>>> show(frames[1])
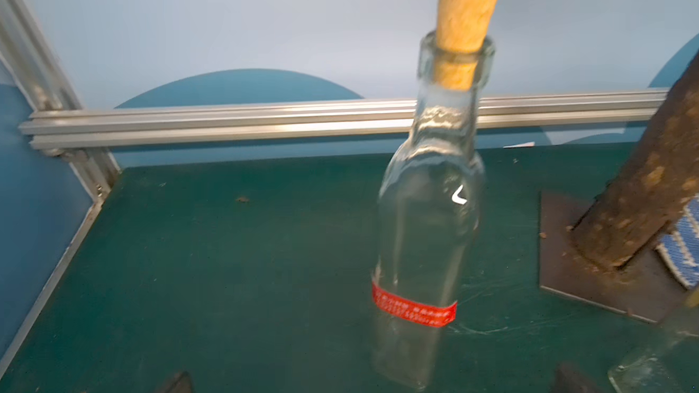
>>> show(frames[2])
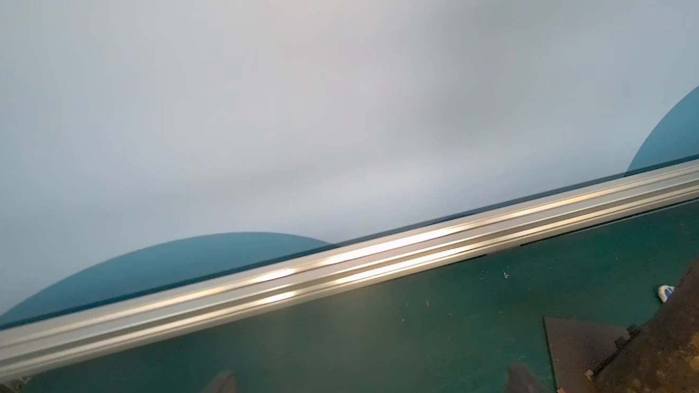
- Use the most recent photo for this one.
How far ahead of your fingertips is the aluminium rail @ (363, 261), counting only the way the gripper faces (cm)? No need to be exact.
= 22
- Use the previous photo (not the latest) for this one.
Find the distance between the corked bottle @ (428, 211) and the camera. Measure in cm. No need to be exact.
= 17
